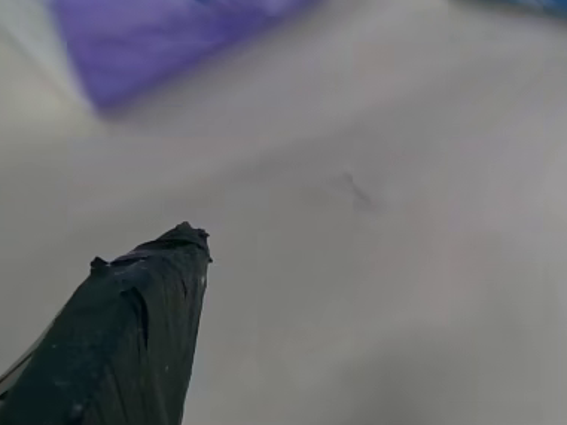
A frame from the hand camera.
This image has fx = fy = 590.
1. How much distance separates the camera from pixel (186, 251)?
10 cm
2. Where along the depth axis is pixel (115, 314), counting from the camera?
7 cm
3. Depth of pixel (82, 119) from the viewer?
21 cm
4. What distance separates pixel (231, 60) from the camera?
23 cm
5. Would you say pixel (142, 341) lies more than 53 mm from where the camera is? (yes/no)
Yes
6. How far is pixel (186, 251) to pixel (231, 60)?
15 cm
